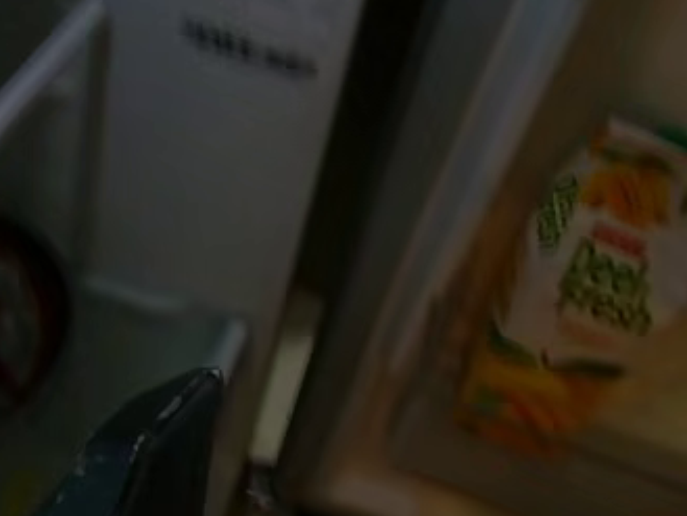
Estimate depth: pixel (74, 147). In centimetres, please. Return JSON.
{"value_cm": 50.2}
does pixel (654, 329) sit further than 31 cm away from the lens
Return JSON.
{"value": true}
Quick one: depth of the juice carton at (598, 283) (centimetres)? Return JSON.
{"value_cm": 43.8}
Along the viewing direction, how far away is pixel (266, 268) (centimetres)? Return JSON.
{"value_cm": 53.6}
